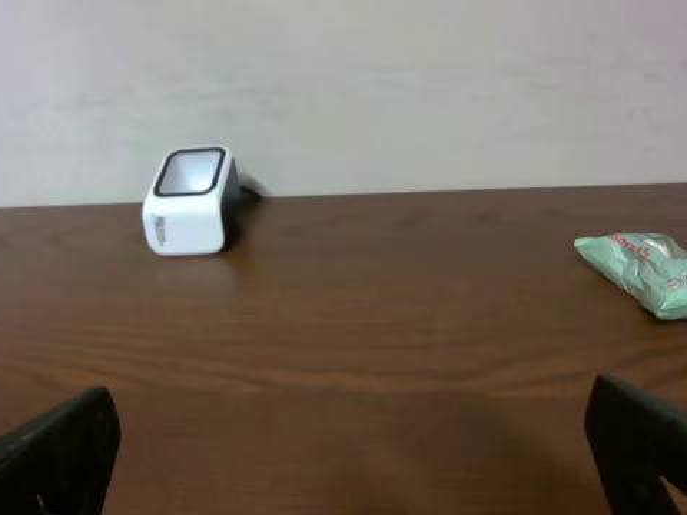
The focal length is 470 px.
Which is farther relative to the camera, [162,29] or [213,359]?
[162,29]

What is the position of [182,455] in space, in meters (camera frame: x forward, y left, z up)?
(0.294, 0.102, -0.126)

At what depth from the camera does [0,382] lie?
0.366m

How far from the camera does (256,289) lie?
447 millimetres

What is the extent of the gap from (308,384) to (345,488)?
8.7 centimetres

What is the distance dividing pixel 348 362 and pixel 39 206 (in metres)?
0.585

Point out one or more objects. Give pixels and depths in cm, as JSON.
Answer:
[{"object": "teal packet", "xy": [669, 275], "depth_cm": 34.9}]

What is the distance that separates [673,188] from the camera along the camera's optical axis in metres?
0.559

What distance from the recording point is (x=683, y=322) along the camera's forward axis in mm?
357

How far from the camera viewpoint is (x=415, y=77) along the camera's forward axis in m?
0.538

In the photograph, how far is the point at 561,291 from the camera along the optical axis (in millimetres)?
405

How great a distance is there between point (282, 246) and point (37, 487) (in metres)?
0.447

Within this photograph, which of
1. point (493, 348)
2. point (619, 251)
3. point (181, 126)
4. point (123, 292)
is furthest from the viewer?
point (181, 126)

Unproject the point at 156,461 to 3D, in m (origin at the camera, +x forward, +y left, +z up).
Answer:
(0.292, 0.118, -0.129)

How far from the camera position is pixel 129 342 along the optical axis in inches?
15.57

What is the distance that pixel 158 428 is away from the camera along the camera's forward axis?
31.4 cm

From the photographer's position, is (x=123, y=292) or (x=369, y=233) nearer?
(x=123, y=292)

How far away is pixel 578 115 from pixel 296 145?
341 millimetres
